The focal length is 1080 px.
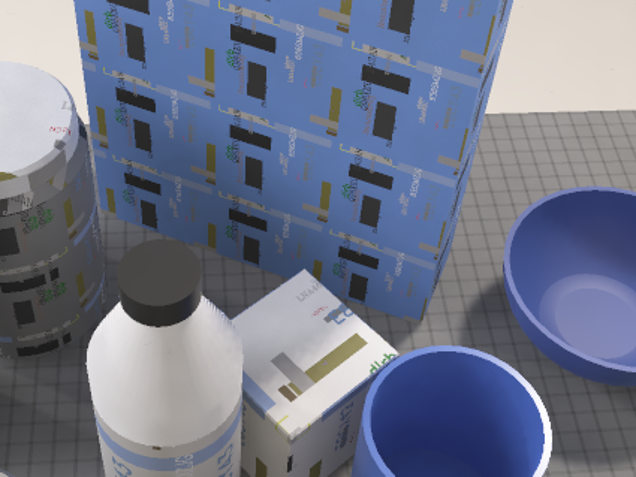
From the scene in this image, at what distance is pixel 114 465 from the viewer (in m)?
0.452

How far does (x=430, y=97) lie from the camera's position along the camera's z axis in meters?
0.474

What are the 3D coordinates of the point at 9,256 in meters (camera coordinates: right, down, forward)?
(-0.141, 0.008, 0.495)

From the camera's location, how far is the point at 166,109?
1.786 feet

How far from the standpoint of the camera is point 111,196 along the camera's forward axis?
0.616m

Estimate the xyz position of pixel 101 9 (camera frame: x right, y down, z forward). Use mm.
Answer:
(-103, -109, 510)

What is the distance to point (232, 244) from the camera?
1.990ft

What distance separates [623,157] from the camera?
69.0 cm

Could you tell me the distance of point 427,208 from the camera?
1.727ft

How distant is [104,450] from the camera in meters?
0.455

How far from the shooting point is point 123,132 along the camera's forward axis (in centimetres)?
57.0
